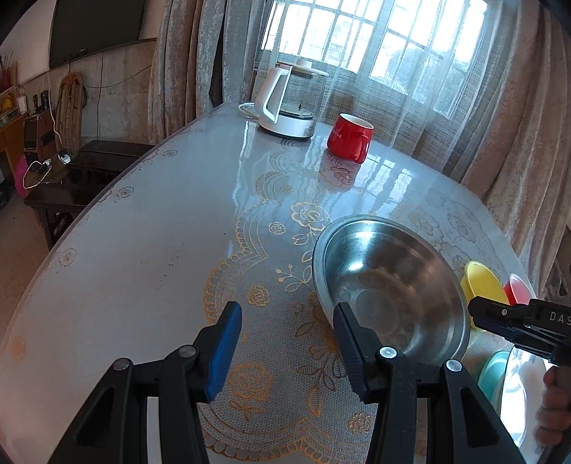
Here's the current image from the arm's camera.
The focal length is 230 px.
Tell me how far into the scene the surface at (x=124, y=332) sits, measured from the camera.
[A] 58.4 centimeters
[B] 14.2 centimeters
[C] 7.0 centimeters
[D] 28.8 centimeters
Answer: B
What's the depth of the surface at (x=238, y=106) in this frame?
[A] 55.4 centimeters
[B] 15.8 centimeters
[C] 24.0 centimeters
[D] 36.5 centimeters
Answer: A
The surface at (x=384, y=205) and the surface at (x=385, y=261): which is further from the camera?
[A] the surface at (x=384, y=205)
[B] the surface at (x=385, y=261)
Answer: A
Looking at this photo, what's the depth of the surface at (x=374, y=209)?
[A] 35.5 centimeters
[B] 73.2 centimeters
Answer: A
